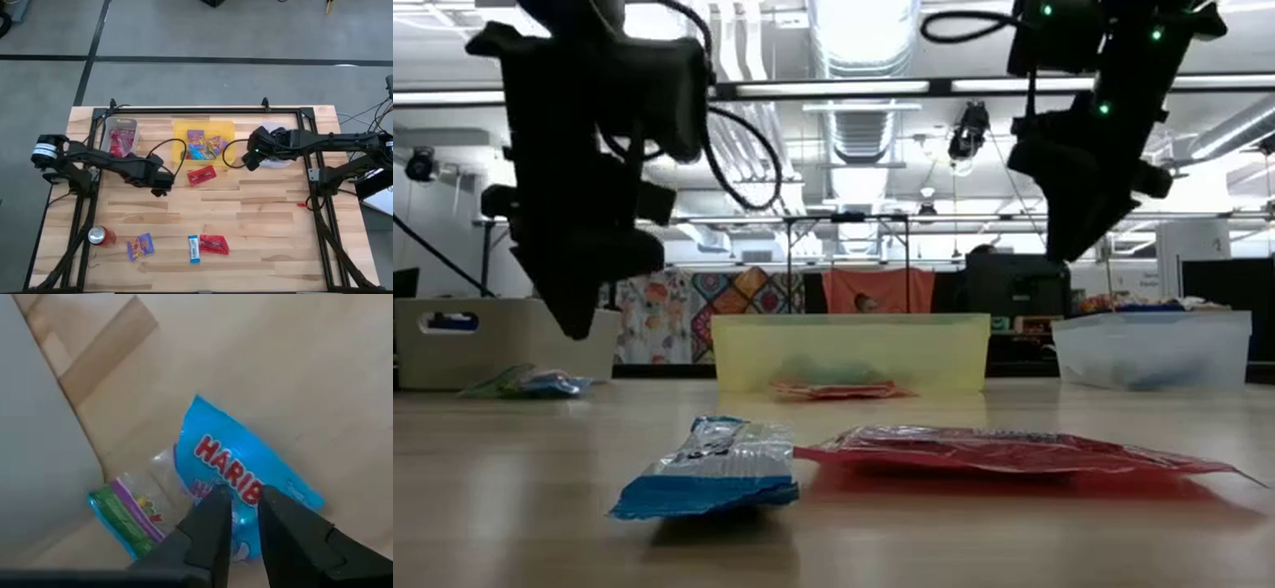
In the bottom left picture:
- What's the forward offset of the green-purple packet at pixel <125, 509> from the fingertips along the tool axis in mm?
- Approximately 43 mm.
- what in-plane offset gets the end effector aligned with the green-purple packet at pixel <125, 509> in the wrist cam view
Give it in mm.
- Move the gripper 52 mm left and 31 mm down.
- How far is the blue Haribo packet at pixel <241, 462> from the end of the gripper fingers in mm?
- About 36 mm from the blue Haribo packet at pixel <241, 462>.
